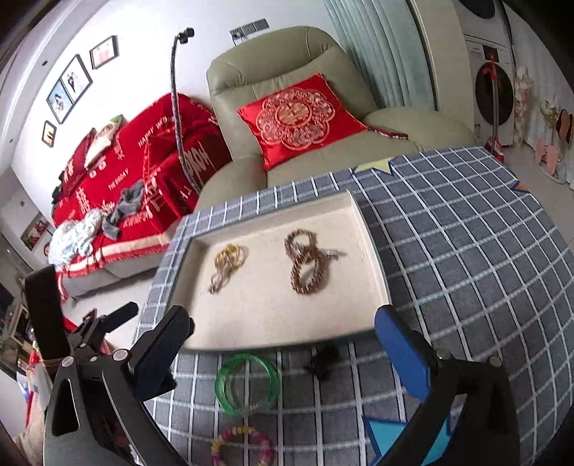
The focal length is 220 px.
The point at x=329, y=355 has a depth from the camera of 199 mm.
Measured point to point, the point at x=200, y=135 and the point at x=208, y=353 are 1224 mm apart.
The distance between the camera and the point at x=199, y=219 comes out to 487 mm.
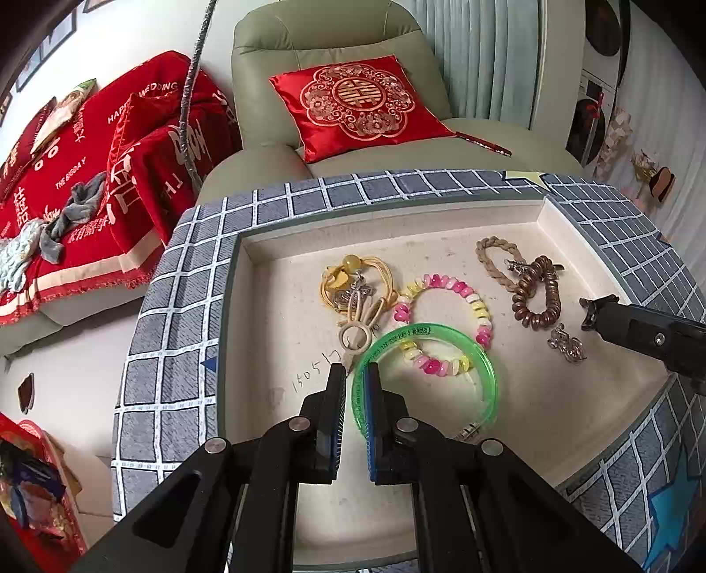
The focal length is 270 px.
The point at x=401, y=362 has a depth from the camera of 151 mm.
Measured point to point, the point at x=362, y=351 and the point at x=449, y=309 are 65 mm apart.
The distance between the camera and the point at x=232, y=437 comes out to 108 mm.
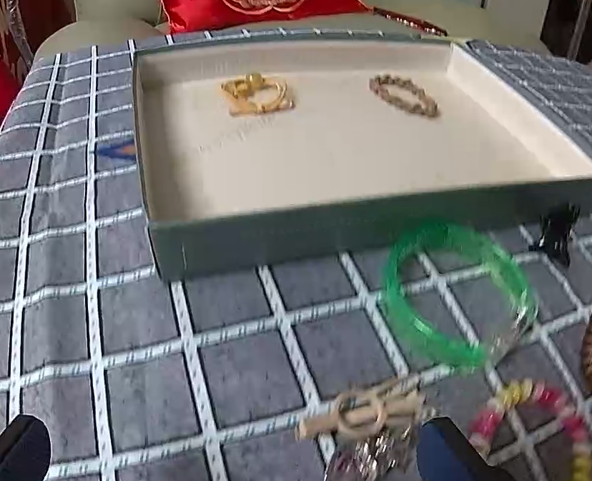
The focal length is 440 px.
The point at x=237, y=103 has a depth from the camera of 290 mm.
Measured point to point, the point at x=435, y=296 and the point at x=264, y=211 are 88 mm apart.
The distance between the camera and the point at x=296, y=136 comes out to 273 mm.
